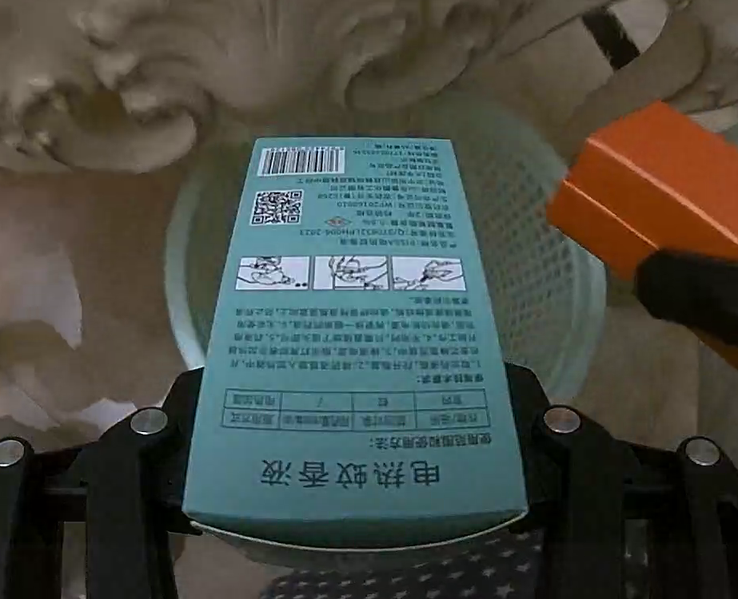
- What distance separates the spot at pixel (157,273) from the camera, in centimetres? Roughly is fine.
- Somewhere near 47 centimetres.
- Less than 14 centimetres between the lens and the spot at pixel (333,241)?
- Yes.
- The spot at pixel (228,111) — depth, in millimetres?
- 181 millimetres or so.
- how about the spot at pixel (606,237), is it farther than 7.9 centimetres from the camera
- Yes.
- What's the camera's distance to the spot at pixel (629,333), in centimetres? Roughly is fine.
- The depth is 50 centimetres.
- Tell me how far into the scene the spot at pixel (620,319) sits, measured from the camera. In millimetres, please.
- Around 499 millimetres.
